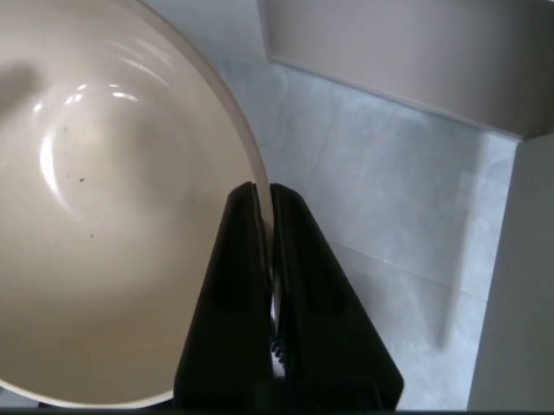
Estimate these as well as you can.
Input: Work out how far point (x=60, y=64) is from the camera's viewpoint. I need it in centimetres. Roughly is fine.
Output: 15
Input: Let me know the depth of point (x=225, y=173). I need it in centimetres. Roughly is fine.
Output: 16
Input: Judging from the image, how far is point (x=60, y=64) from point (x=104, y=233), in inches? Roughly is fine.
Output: 3
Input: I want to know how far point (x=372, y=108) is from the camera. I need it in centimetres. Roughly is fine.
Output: 71
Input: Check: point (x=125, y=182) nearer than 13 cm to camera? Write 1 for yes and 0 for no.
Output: 0
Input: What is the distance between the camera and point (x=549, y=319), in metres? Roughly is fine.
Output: 0.47
